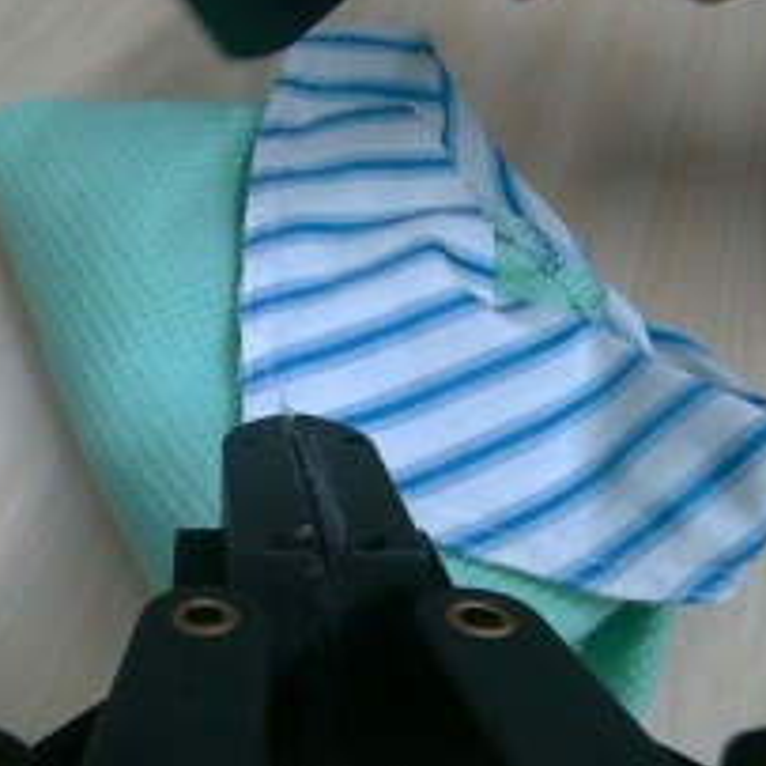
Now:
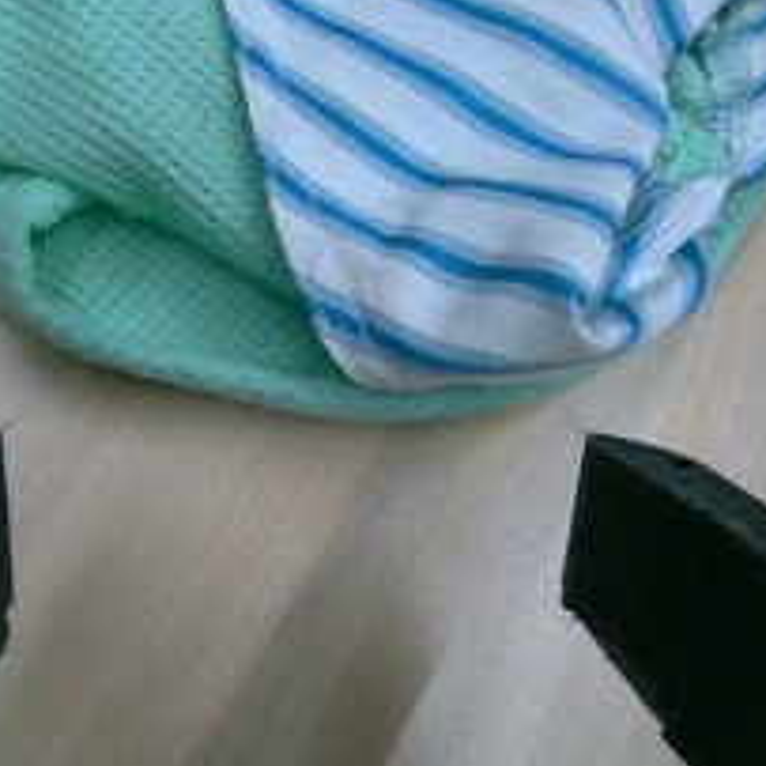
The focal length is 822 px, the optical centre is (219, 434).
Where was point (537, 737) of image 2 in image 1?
out of view
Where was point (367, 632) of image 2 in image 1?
out of view
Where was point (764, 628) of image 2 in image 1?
on the gripper
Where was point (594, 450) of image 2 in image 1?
on the gripper
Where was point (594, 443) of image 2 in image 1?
on the gripper
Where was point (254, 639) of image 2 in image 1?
out of view
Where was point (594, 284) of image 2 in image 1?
moved
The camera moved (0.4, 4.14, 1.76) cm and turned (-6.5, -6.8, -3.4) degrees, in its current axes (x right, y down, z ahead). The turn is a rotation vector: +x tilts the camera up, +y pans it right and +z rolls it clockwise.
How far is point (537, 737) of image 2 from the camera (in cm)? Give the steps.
Match in image 1: out of view, so can't triangulate
Depth ≈ 12.4 cm
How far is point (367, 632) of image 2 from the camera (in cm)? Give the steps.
Match in image 1: out of view, so can't triangulate
Depth ≈ 12.7 cm
